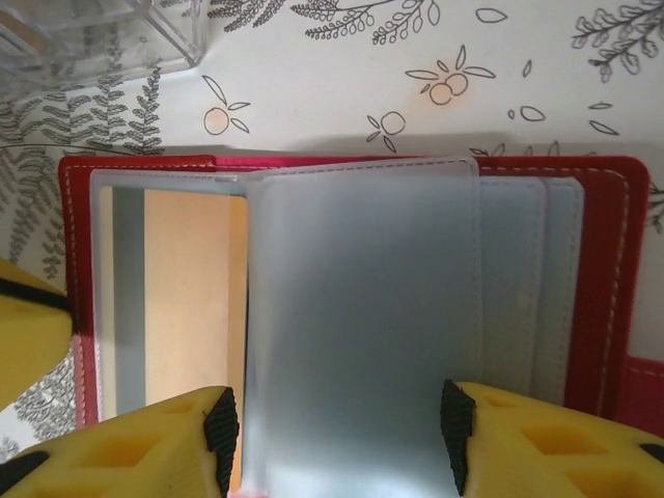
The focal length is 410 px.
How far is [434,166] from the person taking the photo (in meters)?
0.088

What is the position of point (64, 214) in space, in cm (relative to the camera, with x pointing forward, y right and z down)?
(13.1, -8.8, -1.1)

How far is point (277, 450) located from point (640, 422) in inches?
3.34

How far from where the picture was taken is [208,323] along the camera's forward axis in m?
0.114

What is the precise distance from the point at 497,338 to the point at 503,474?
0.103 ft

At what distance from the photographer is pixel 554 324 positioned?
0.284ft

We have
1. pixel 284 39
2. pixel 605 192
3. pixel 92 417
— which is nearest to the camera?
pixel 605 192

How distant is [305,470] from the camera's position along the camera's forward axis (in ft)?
0.344

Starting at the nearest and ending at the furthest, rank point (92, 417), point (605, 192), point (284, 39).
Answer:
point (605, 192)
point (284, 39)
point (92, 417)

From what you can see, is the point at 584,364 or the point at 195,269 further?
the point at 195,269

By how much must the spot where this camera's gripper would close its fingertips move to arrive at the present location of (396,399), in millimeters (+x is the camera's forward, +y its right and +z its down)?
(3, 14, 0)

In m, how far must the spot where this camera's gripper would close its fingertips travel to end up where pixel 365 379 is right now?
0.009

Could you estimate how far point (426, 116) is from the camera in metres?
0.095

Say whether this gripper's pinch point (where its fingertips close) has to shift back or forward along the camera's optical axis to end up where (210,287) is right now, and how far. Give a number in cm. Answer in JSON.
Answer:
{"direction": "forward", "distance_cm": 1.9}

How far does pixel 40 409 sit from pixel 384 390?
0.490 feet

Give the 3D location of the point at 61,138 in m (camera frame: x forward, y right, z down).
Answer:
(0.141, -0.096, -0.039)

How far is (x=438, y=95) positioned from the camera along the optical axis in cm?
9.4

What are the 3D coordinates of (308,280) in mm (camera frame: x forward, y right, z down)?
(98, -6, 8)

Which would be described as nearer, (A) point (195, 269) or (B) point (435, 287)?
(B) point (435, 287)

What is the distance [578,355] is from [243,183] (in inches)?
3.48

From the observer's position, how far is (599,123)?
83 mm

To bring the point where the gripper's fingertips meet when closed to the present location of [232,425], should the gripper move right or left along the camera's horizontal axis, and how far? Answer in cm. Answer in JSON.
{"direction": "left", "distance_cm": 2.5}

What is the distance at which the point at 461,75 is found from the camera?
0.092 m

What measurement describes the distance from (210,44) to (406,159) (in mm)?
69

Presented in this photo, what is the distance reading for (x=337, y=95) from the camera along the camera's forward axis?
0.103 metres

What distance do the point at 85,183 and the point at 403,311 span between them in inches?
4.14
